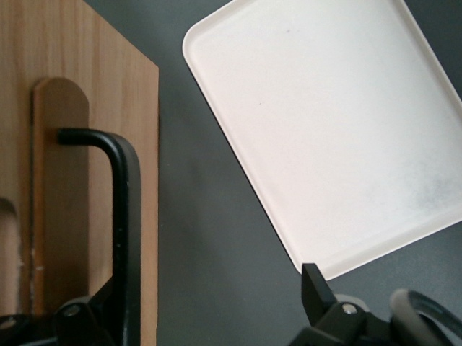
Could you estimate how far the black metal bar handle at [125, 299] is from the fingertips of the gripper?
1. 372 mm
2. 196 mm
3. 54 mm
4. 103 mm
3.
